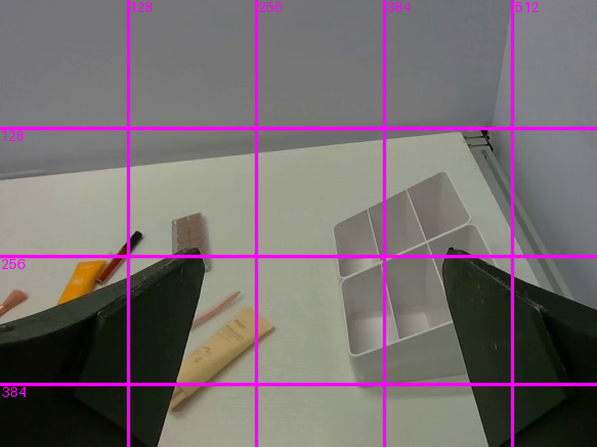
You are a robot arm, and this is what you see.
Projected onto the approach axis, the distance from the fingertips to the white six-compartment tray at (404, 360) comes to 5.7 cm.
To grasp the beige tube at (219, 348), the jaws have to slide left.
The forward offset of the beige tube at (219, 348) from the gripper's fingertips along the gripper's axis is 9.2 cm.
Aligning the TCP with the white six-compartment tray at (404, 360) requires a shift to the right.
